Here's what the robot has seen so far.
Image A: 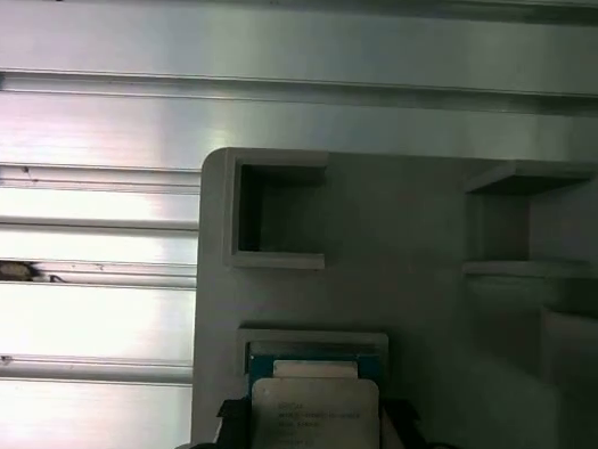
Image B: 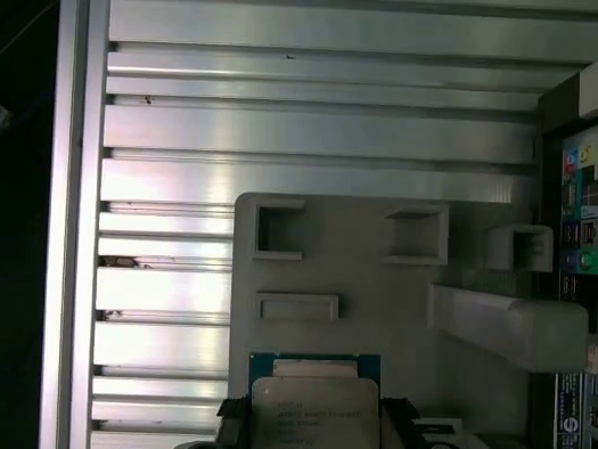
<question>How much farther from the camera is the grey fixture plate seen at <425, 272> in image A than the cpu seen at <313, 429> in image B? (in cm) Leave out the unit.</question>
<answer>4.1</answer>
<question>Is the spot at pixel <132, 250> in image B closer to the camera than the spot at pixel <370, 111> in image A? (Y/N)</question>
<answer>N.</answer>
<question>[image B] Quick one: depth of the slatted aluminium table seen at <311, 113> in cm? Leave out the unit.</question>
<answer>33.6</answer>
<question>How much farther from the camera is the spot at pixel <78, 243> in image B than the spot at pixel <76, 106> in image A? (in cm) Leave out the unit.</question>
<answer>13.5</answer>
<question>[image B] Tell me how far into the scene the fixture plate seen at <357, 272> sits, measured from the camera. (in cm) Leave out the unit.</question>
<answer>32.3</answer>
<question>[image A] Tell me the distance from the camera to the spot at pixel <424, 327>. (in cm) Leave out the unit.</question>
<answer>18.1</answer>
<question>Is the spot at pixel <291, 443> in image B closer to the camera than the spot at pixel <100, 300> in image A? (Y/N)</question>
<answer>Y.</answer>
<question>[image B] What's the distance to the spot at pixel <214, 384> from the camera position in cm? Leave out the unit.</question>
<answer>32.1</answer>
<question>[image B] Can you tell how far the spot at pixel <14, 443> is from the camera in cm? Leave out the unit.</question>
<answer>108.3</answer>
